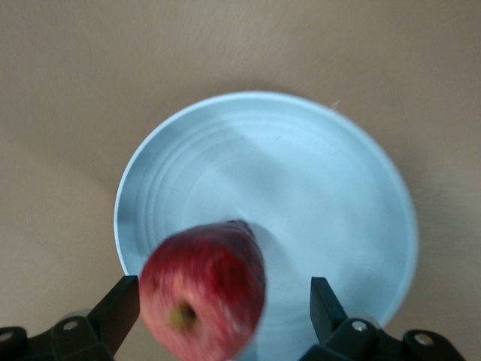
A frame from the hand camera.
[INFO] fingertip approach offset of the blue plate near (301, 188) (inches): 1.7
[INFO] the apple near (204, 300) camera distance (inches): 5.7
[INFO] the apple near (204, 300) horizontal offset from tool tip (inches; count right as positive): -0.3
[INFO] gripper lateral delta to the blue plate near (301, 188) (inches; use signs: + is right): 2.0
